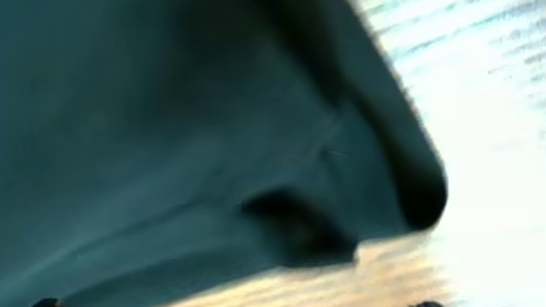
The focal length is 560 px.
**Which object, pixel column 204, row 256 or pixel column 444, row 102, has more distance to the camera?**
pixel column 204, row 256

**Depth reading at pixel column 536, row 30 (inches)? Leave out the unit.**
5.8

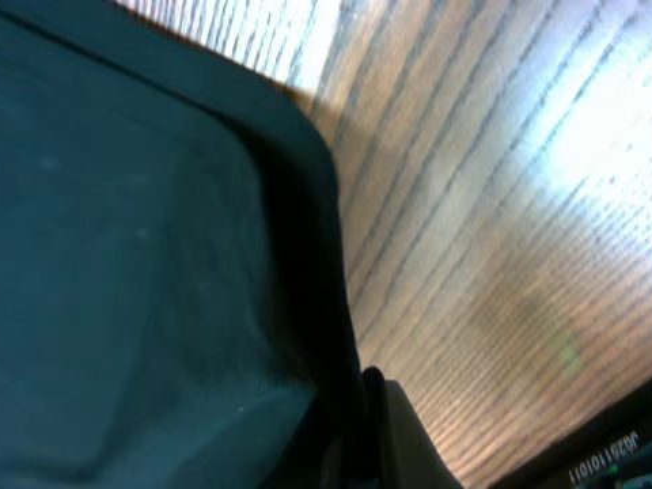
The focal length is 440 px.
**Which object, pixel column 564, row 40 or pixel column 48, row 279, has more distance to the camera?**
pixel column 48, row 279

**Depth reading at pixel column 207, row 110 (inches)? Leave out the unit.**
6.0

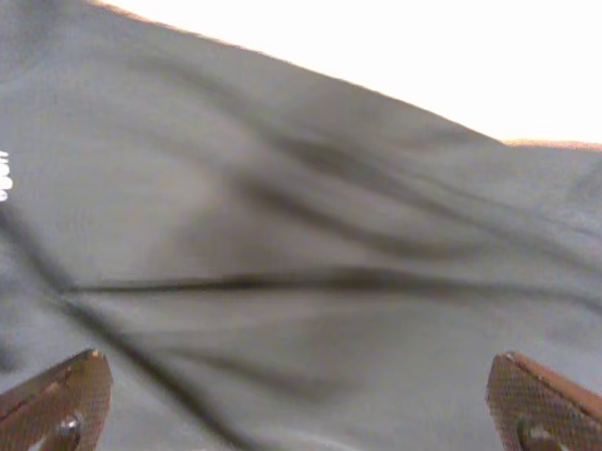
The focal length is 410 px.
**Which object, pixel column 514, row 176 or pixel column 31, row 425, has more distance to the camera?**
pixel column 514, row 176

**Depth reading at pixel column 53, row 31 (inches)? Leave out the unit.**
9.9

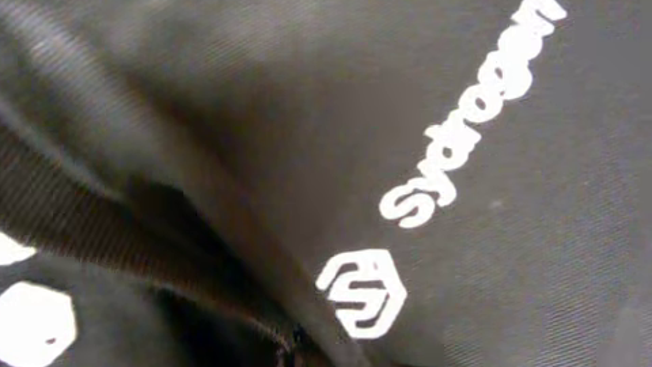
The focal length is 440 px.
**Depth reading at pixel column 238, row 235 (inches)? Leave out the unit.**
3.8

